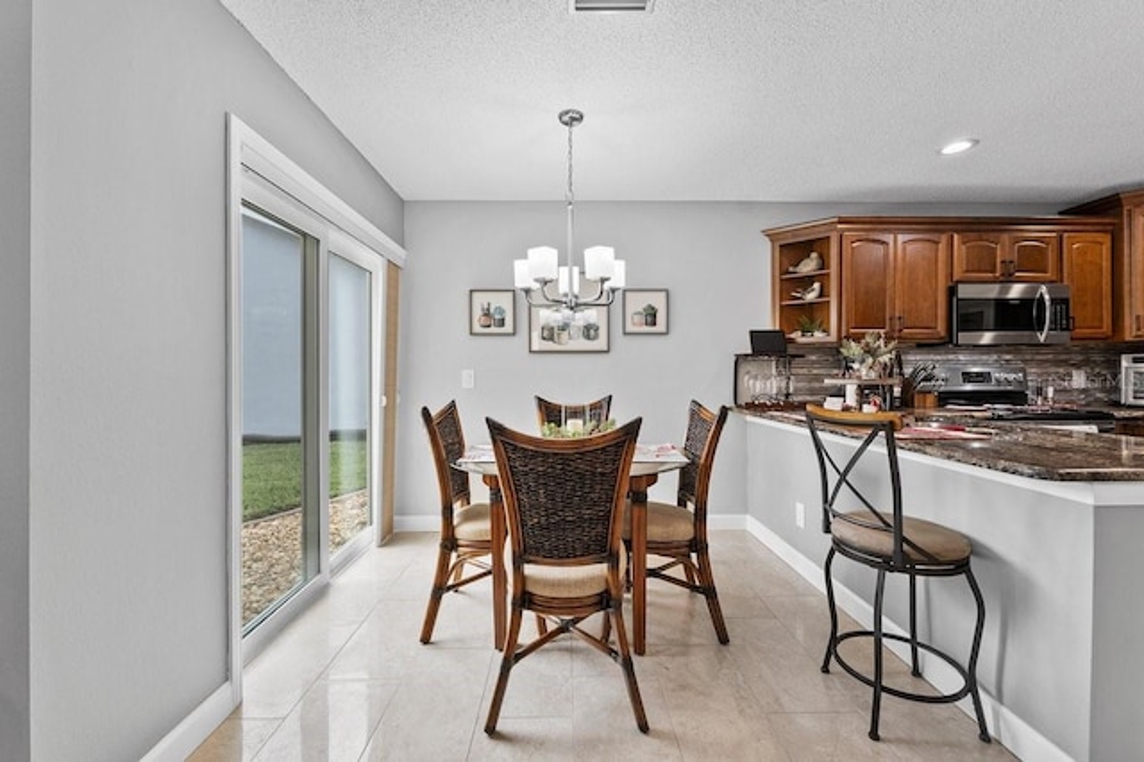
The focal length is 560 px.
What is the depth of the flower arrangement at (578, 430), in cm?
268.5
